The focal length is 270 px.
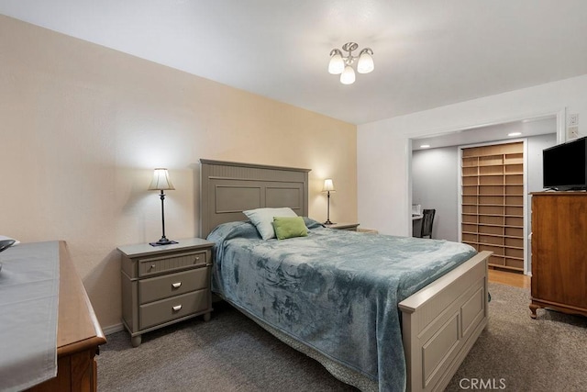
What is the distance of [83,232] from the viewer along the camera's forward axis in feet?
7.45

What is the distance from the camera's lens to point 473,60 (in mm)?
2576

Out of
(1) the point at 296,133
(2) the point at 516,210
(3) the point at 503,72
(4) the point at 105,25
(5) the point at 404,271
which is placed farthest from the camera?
(2) the point at 516,210

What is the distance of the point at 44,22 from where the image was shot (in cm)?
205

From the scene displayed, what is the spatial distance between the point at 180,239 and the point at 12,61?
1.88 meters

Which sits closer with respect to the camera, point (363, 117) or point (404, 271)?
point (404, 271)

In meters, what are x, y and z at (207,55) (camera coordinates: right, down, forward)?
(-0.79, -1.29, 2.51)

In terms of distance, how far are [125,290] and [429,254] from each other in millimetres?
2509

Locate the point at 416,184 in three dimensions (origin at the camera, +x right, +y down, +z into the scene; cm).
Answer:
(283, -25, 625)

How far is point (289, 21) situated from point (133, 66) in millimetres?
1553

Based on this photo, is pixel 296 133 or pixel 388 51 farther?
pixel 296 133

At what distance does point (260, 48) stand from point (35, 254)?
2150mm

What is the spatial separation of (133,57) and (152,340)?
2517 millimetres

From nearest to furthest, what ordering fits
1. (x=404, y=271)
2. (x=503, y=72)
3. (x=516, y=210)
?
1. (x=404, y=271)
2. (x=503, y=72)
3. (x=516, y=210)

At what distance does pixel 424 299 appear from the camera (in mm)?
1373

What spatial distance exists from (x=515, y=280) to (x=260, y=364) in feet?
13.4

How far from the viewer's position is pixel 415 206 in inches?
243

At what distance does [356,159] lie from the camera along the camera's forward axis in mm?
4984

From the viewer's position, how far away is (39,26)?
2.10 meters

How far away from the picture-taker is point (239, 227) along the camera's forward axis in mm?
2760

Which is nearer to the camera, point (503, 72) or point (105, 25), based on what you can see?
point (105, 25)

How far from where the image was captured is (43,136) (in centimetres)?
211

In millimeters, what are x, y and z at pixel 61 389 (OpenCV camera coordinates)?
(-544, 455, 641)
